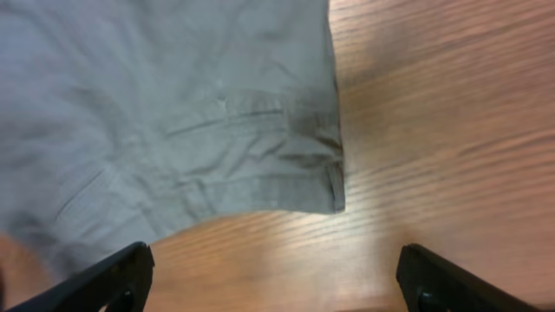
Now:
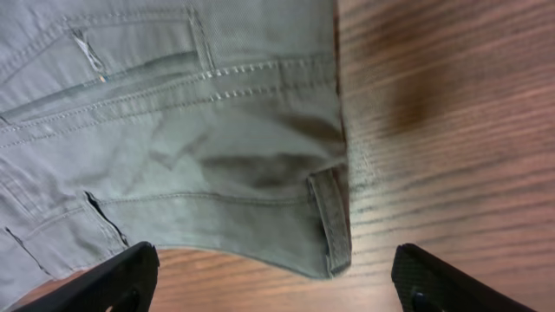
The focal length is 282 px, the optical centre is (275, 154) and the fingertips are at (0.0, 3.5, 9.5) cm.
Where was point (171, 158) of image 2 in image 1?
[258, 156]
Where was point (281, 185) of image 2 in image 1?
[313, 167]
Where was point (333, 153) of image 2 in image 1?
[336, 154]
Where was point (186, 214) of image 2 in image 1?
[259, 188]
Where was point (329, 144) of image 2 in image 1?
[335, 150]
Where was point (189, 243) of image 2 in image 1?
[255, 207]
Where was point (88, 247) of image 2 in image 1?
[190, 213]
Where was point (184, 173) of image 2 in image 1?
[265, 164]
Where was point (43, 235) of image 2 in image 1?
[164, 206]
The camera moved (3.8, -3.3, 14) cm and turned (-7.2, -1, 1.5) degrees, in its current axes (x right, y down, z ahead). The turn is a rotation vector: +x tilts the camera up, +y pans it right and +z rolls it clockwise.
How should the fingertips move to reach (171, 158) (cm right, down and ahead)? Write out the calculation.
Same point in image 1: (258, 156)
Lens distortion: small
Without the rotation = (258, 156) rotated by (7.2, 1, -1.5) degrees = (262, 121)
Parallax in x = 262 - 171 = 91 px
Pixels from centre = 262 - 275 = -13 px
Depth = (focal length * move right - pixels from centre * move ahead) / parallax = (282 * 3.8 - (-13) * 14) / 91 = (1071.6 - (-182)) / 91 = 1253.6 / 91 = 13.8 cm
Right of the camera = (x - centre x) * depth / focal length = (171 - 275) * 13.8 / 282 = -5.1 cm
Down from the camera = (y - centre y) * depth / focal length = (158 - 154) * 13.8 / 282 = 0.2 cm
Offset = (right, down, depth) - fingertips = (-5.1, 0.2, 13.8) - (0.0, 3.5, 9.5) = (-5.1, -3.3, 4.3) cm
Between the fingers? no
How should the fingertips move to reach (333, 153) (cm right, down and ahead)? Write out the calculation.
Same point in image 1: (336, 154)
Lens distortion: small
Without the rotation = (336, 154) rotated by (7.2, 1, -1.5) degrees = (341, 117)
Parallax in y = 117 - 153 = -36 px
Pixels from centre = 117 - 154 = -37 px
Depth = (focal length * move down - pixels from centre * move ahead) / parallax = (282 * (-3.3) - (-37) * 14) / (-36) = (-930.6 - (-518)) / (-36) = -412.6 / (-36) = 11.5 cm
Right of the camera = (x - centre x) * depth / focal length = (333 - 275) * 11.5 / 282 = 2.4 cm
Down from the camera = (y - centre y) * depth / focal length = (153 - 154) * 11.5 / 282 = 0.0 cm
Offset = (right, down, depth) - fingertips = (2.4, 0.0, 11.5) - (0.0, 3.5, 9.5) = (2.4, -3.5, 2.0) cm
Between the fingers? no
